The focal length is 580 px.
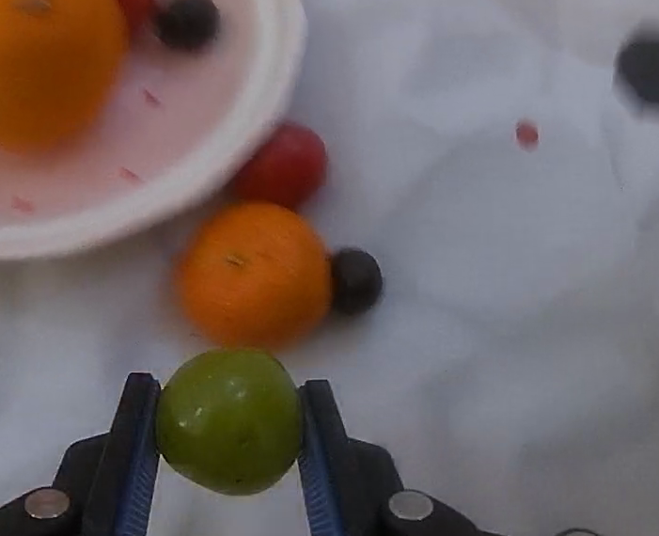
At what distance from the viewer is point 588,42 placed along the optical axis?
0.258 m

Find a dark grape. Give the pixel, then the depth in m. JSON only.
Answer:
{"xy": [356, 278], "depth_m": 0.179}

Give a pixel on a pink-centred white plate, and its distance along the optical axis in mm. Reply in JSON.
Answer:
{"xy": [224, 172], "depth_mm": 166}

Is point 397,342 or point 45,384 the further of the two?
point 397,342

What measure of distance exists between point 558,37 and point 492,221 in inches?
4.62

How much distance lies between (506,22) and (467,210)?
0.104m

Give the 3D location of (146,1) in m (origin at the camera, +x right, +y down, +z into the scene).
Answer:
(-0.063, -0.097, 0.186)

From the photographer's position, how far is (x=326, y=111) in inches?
8.08

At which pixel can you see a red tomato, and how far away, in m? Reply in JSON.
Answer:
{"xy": [283, 164], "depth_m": 0.179}

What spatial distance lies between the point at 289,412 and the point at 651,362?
167 millimetres

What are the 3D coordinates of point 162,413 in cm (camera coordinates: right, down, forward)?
(-3.2, 2.9, 10.9)

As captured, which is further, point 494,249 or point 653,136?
point 653,136

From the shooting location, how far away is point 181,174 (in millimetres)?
172

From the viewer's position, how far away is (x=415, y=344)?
188mm

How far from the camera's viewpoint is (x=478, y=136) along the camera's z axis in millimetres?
216

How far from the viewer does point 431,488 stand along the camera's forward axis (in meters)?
0.172

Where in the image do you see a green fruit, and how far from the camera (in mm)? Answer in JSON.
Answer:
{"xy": [228, 434], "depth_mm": 105}

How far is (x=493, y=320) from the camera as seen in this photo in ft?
0.644

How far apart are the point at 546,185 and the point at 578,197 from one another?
0.016 metres

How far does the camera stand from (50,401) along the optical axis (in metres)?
0.151

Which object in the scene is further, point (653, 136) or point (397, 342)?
point (653, 136)
